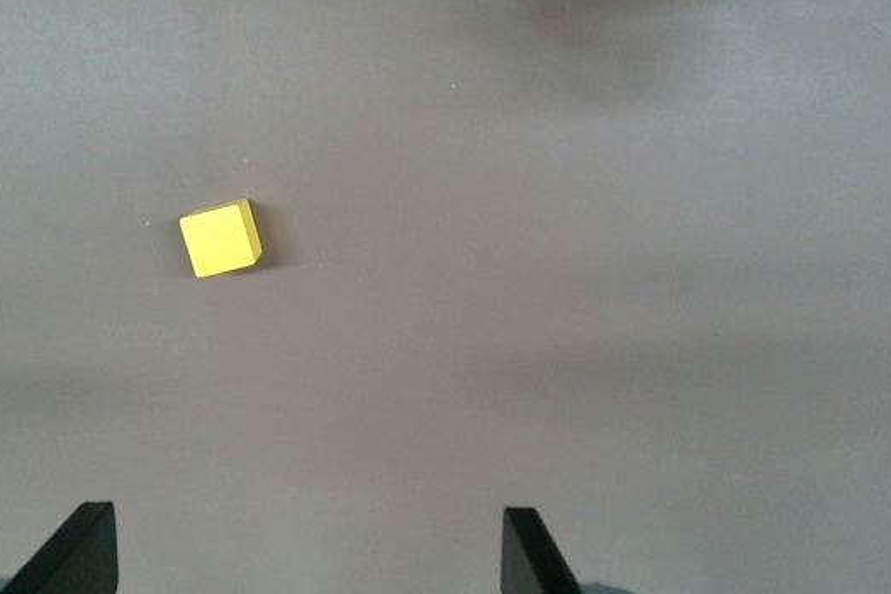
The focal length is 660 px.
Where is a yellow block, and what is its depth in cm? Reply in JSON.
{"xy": [221, 235], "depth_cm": 51.5}
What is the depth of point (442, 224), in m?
0.56
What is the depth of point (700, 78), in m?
0.53
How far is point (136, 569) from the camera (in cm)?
65.0
